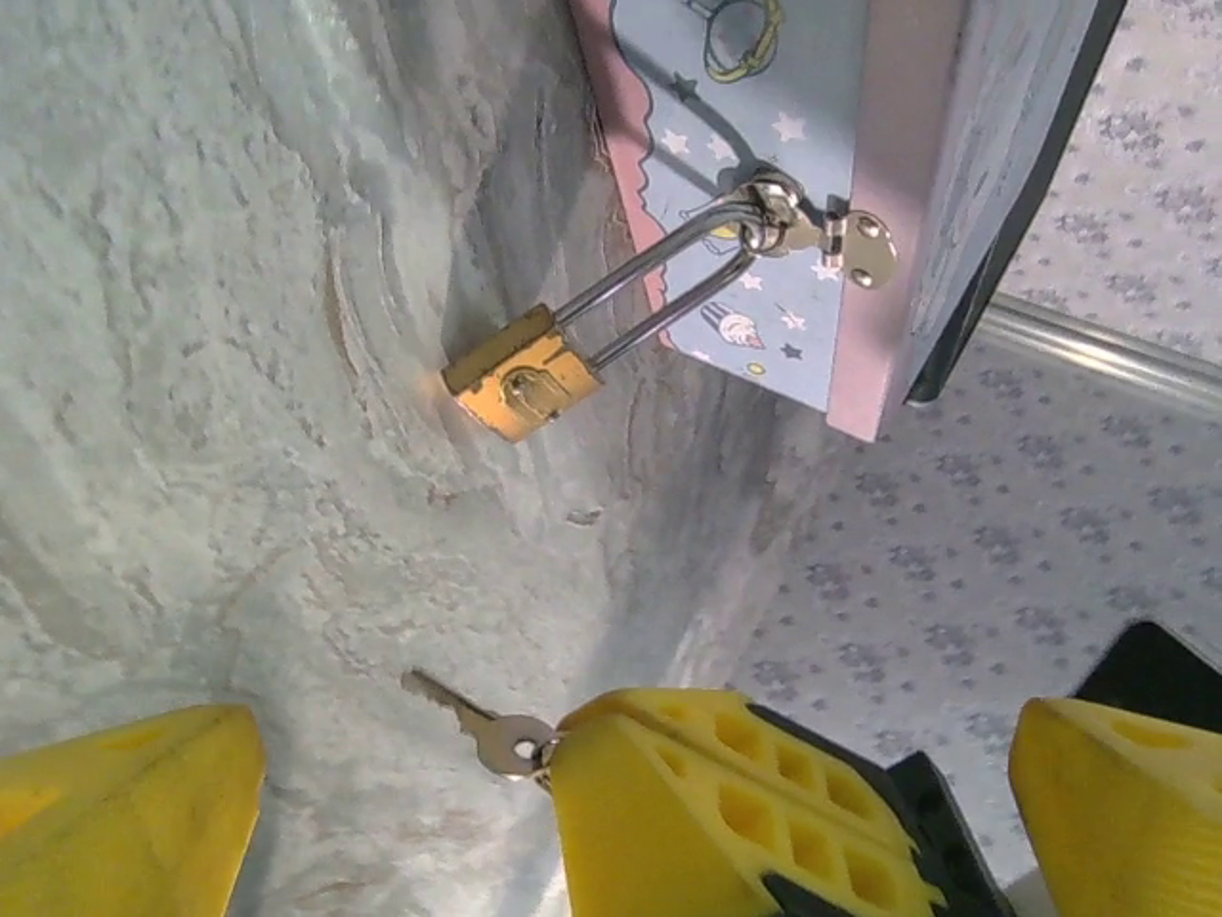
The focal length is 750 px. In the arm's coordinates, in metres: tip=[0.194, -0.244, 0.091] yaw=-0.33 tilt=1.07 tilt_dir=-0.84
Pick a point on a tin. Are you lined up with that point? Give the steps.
Tin: at (802, 117)
Where the gripper would land if lowered vertically: (219, 477)
Offset right in the image ≈ 0.100 m
Offset up in the image ≈ 0.030 m
Image right, in the arm's axes = (cos(yaw), sin(yaw)) = (cos(-0.33), sin(-0.33)) = (0.946, -0.324)
Image up, in the arm's axes = (-sin(yaw), cos(yaw)) = (0.324, 0.946)
Move = offset right × image right + offset up × image up = 0.100 × (0.946, -0.324) + 0.030 × (0.324, 0.946) = (0.104, -0.004) m
New position = tip + move = (0.194, -0.244) + (0.104, -0.004) = (0.298, -0.248) m
Length of the move = √(0.104² + (-0.004)²) = 0.104 m
Lined up (within 0.02 m)? 0.104 ≥ 0.02, so no
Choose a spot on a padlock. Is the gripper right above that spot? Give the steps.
Padlock: at (522, 373)
Where the gripper would land if lowered vertically: (219, 477)
Offset right in the image ≈ 0.054 m
Offset up in the image ≈ -0.012 m (as if seen from straight overhead; perspective puts the point's pixel above the landing spot)
Image right, in the arm's axes = (cos(yaw), sin(yaw)) = (cos(-0.33), sin(-0.33)) = (0.946, -0.324)
Image up, in the arm's axes = (-sin(yaw), cos(yaw)) = (0.324, 0.946)
Move = offset right × image right + offset up × image up = 0.054 × (0.946, -0.324) + (-0.012) × (0.324, 0.946) = (0.047, -0.029) m
New position = tip + move = (0.194, -0.244) + (0.047, -0.029) = (0.241, -0.273) m
Length of the move = √(0.047² + (-0.029)²) = 0.055 m
Lined up (within 0.02 m)? 0.055 ≥ 0.02, so no
